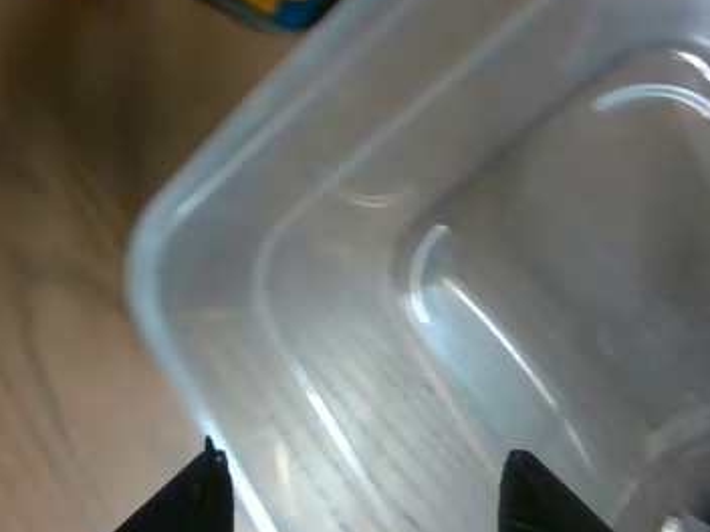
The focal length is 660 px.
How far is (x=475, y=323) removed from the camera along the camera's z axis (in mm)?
199

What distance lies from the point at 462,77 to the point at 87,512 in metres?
0.224

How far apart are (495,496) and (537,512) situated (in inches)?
5.15

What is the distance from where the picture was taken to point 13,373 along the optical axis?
0.930 feet

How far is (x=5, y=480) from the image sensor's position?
288mm

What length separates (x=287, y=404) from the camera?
227 mm

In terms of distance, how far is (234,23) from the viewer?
232mm

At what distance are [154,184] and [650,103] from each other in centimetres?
17.3

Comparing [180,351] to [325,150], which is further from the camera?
[180,351]

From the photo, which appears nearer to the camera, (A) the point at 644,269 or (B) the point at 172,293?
(A) the point at 644,269

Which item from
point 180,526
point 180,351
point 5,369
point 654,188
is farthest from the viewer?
point 5,369

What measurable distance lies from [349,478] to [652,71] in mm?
155

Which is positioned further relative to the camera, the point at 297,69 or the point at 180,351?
the point at 180,351

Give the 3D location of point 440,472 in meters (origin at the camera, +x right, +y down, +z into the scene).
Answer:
(0.027, 0.065, 0.205)

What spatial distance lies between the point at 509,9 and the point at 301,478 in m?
0.166

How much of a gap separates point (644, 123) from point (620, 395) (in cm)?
7.6

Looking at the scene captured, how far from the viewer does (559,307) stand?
188 millimetres

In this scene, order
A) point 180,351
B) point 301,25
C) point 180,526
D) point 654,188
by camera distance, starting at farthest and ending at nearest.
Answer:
point 180,351, point 301,25, point 654,188, point 180,526

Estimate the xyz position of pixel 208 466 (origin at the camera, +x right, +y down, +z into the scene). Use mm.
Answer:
(-19, 27, 87)

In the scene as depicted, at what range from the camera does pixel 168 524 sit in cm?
7.1

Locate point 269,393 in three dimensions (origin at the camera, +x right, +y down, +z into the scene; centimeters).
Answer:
(-3.0, 4.5, 23.0)

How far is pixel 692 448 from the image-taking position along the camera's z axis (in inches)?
6.90

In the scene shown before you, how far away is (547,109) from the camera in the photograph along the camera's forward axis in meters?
0.189
